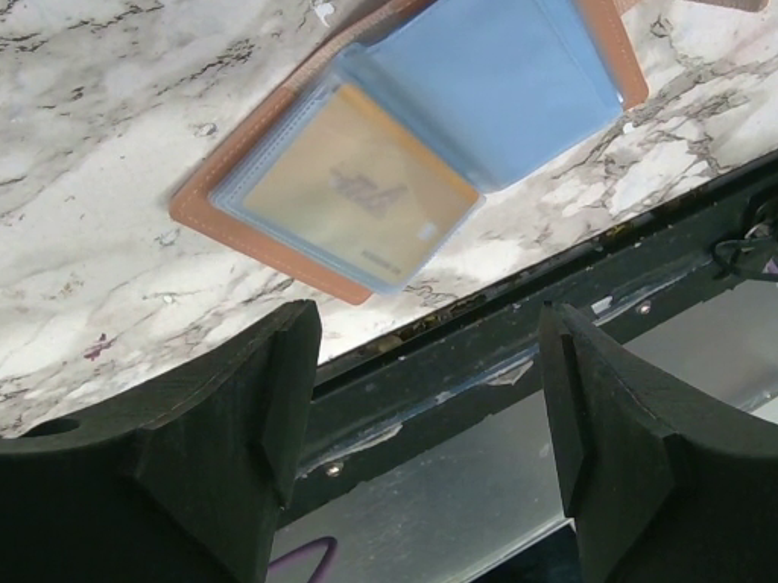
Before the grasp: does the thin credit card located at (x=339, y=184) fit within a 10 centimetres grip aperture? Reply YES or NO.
YES
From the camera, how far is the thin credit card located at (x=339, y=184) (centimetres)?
21.2 centimetres
